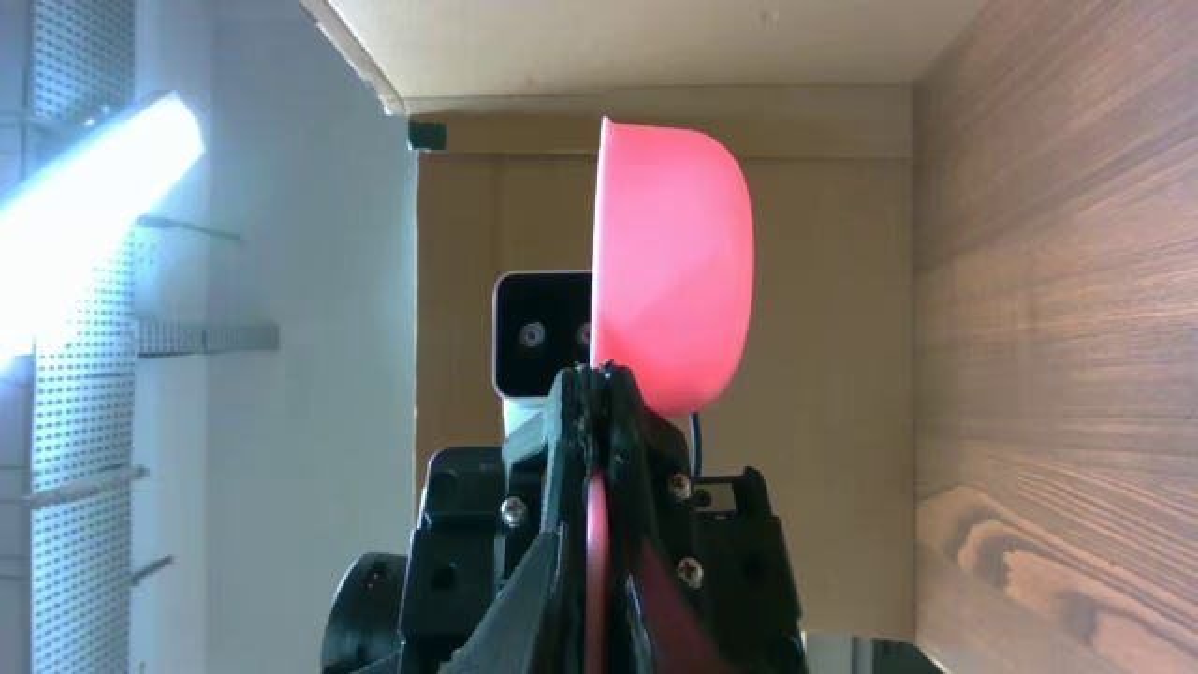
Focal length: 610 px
What's the actual width across the pink scoop at pixel (671,264)? Use cm. Round it. Answer in JSON. Answer: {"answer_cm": 3}
Report the longest visible dimension of the pink scoop at pixel (671,264). Use cm. Round it. Answer in JSON. Answer: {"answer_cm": 6}
